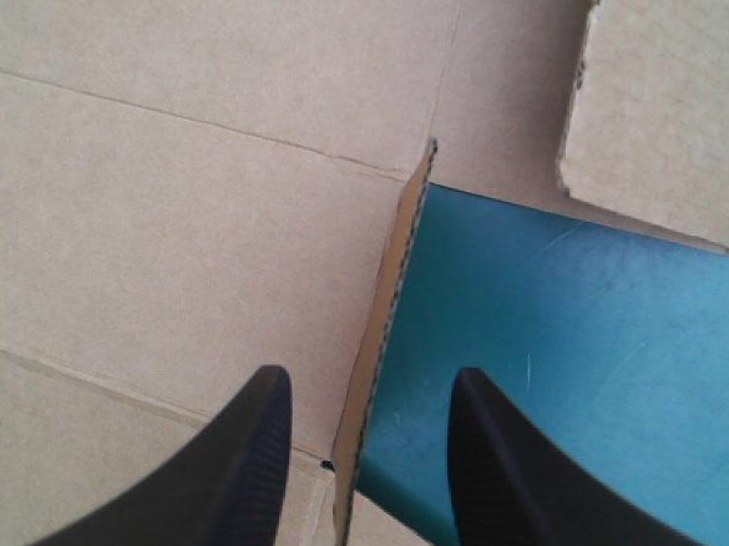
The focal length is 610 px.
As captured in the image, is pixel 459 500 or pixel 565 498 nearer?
pixel 565 498

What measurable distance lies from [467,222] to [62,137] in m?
0.156

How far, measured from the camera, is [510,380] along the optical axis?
8.09 inches

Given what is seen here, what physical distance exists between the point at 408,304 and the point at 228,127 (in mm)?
90

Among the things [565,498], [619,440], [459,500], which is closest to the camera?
[565,498]

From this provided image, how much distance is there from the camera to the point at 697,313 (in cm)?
19.2

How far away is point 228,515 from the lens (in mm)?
74

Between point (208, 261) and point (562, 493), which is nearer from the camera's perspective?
point (562, 493)

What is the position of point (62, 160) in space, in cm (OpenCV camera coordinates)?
(-11.5, -4.3, 23.5)

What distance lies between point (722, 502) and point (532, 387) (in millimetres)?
65

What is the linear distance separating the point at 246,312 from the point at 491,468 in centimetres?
14.7

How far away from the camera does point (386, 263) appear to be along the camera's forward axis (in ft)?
0.682

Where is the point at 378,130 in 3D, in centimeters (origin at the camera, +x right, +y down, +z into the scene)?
(0.5, -4.9, 20.9)

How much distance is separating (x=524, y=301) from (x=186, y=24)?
154 millimetres

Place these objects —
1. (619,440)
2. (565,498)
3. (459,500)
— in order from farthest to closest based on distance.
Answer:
(619,440)
(459,500)
(565,498)

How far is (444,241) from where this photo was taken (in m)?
0.207

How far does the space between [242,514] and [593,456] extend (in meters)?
0.151

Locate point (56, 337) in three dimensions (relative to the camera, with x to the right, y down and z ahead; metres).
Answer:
(-0.119, 0.025, 0.240)

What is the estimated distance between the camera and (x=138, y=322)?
0.232m

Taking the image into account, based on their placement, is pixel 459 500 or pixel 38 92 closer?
pixel 459 500

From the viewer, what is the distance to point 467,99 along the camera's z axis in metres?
0.202

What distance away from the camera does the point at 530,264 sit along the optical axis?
201 millimetres

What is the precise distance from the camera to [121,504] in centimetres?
7.4
